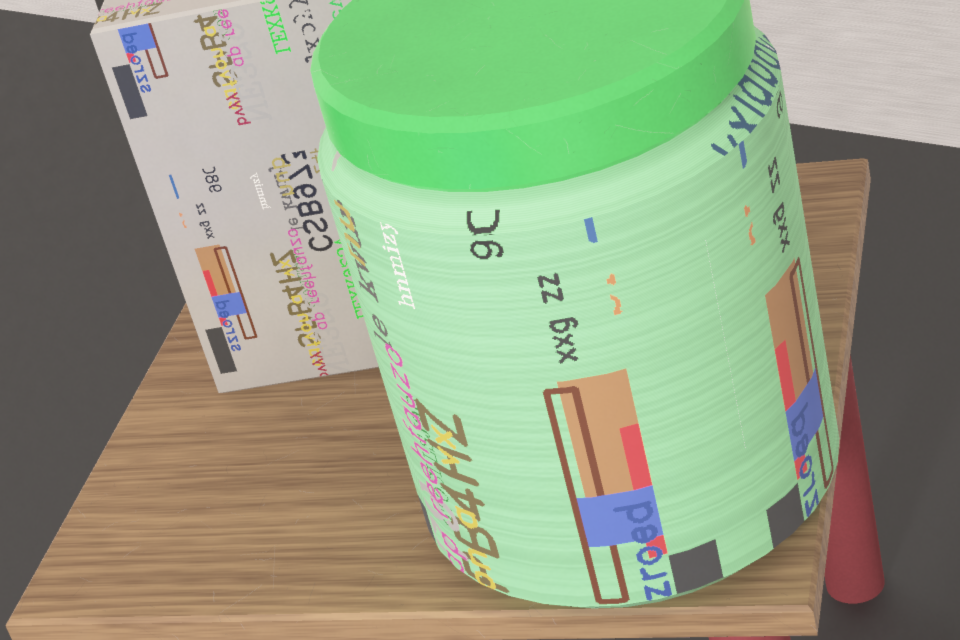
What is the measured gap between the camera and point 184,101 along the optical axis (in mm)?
456

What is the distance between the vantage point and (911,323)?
2.239ft

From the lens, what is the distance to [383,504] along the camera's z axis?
0.45 m

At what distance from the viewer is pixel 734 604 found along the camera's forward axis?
0.40 meters

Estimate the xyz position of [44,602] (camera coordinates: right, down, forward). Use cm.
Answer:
(-9.4, 6.1, 44.9)

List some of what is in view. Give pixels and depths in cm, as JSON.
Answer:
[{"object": "jar", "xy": [582, 284], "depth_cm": 35.8}]

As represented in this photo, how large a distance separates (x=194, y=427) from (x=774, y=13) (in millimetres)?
2209

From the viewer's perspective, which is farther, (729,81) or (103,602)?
(103,602)

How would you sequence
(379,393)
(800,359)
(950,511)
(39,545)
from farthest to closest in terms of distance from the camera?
(39,545), (950,511), (379,393), (800,359)

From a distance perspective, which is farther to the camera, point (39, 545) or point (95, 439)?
point (95, 439)

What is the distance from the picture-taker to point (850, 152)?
2.557ft

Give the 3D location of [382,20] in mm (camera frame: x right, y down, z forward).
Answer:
(-18, -55, 386)

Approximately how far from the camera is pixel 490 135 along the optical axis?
1.137 ft

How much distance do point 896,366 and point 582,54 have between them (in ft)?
1.10

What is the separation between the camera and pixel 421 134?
1.152 ft

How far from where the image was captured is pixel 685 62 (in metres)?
0.35

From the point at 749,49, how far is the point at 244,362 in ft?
0.57

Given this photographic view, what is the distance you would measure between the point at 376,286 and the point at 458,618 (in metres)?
0.08
